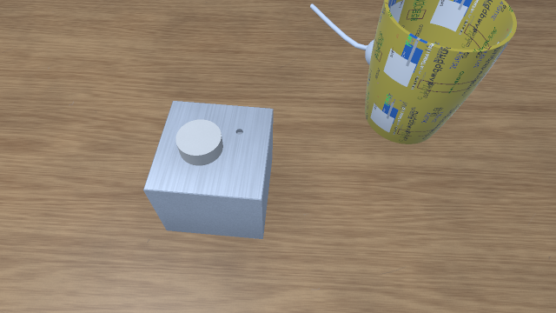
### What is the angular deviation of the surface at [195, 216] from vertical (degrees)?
~0 degrees

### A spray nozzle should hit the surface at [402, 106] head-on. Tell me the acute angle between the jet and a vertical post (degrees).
~84 degrees

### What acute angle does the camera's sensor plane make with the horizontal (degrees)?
~34 degrees

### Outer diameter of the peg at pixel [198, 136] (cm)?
~2.7 cm

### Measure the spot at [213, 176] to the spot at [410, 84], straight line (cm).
~14.5 cm

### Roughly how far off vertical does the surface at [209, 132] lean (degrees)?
~90 degrees

